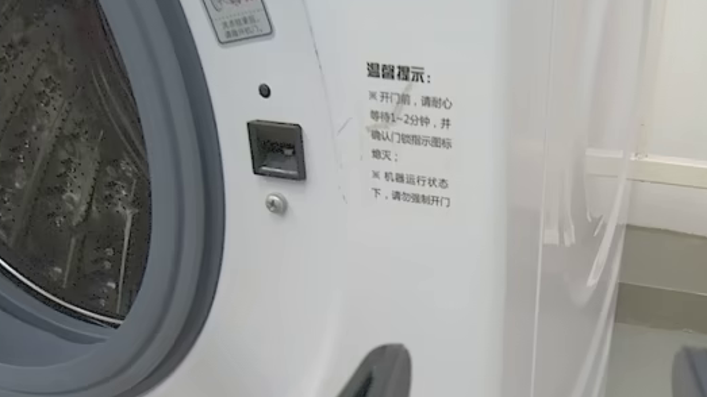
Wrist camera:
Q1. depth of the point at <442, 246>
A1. Roughly 23.3cm from the viewpoint.

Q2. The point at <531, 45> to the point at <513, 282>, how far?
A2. Estimated: 8.3cm.

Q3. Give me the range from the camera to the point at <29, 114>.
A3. Around 71.5cm.

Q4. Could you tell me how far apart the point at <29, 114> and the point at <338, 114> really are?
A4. Approximately 56.0cm.

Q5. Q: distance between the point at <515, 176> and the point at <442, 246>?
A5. My estimate is 3.5cm.

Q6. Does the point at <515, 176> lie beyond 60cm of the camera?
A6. No

